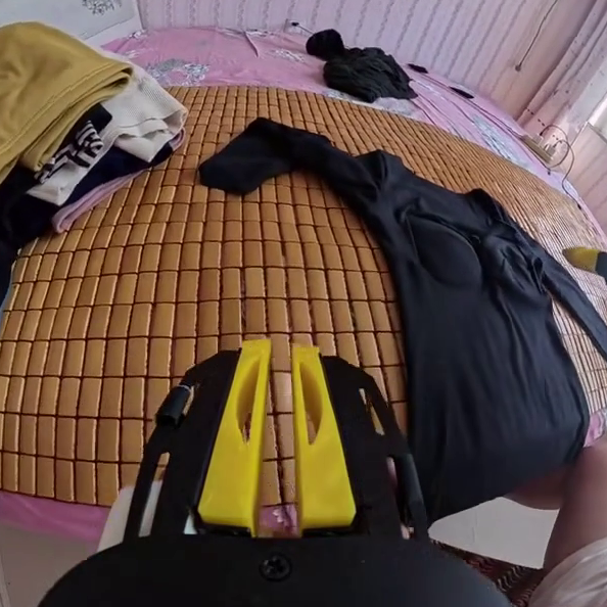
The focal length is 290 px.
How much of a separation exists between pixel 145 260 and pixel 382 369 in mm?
278

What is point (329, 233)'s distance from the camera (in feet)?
1.178

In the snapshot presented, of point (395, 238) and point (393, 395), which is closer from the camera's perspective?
point (393, 395)

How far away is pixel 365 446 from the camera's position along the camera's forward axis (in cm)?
7.3

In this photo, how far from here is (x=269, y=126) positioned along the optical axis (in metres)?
0.429

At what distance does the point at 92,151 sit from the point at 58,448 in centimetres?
30.6

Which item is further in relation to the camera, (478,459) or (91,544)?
(478,459)

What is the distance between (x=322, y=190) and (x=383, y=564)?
0.422 metres

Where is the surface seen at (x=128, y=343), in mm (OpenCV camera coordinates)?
(-165, 34, 238)

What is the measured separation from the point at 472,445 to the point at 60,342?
44.3 cm

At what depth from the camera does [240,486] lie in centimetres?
6.0

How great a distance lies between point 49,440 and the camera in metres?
0.175

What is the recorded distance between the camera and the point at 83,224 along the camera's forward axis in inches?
11.59

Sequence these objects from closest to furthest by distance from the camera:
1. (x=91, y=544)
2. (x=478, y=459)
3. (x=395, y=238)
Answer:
1. (x=91, y=544)
2. (x=478, y=459)
3. (x=395, y=238)

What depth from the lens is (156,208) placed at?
328mm

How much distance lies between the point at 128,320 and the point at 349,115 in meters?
0.630

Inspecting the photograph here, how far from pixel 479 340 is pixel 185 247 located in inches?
14.64

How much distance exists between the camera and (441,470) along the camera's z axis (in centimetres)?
23.6

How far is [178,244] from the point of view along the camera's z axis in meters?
0.303

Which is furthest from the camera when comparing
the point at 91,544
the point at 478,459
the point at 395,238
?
the point at 395,238

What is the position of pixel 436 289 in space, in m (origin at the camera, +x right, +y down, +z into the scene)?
(0.165, -0.020, 0.338)

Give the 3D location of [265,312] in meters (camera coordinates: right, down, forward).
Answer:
(-0.038, 0.008, 0.282)

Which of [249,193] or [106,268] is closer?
[106,268]
